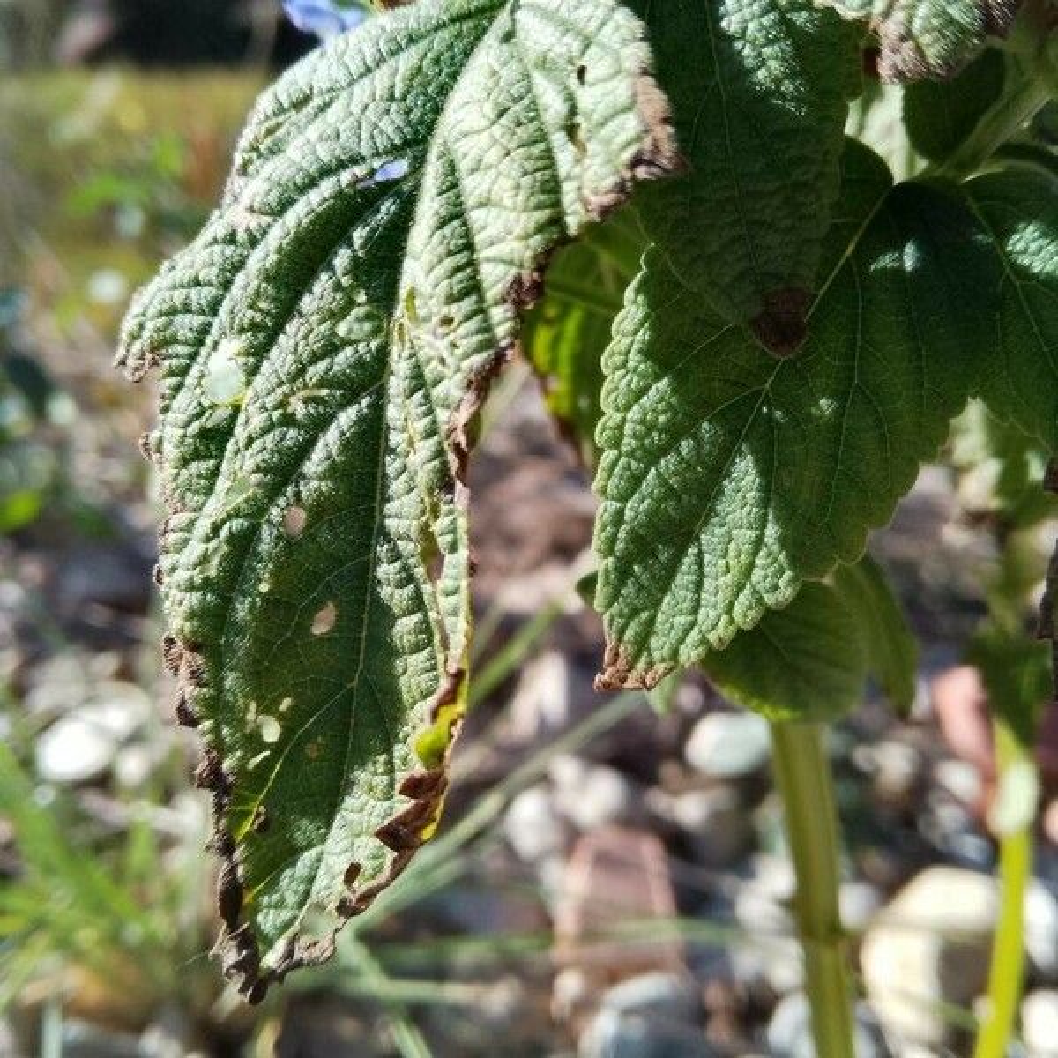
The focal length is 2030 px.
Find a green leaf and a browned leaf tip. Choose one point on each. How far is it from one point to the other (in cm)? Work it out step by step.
Green leaf: pixel (776, 429), depth ≈ 28.0 cm
Browned leaf tip: pixel (626, 672), depth ≈ 27.8 cm
Gap in the image plane ≈ 3.9 cm
Depth gap = 28.0 - 27.8 = 0.2 cm
Distance = √(gap in the image plane² + depth gap²) = √(3.9² + 0.2²) = 3.9 cm
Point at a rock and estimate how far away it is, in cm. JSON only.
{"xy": [930, 951], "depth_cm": 49.3}
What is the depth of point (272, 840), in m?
0.28
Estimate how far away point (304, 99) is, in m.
0.28
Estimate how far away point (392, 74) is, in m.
0.28
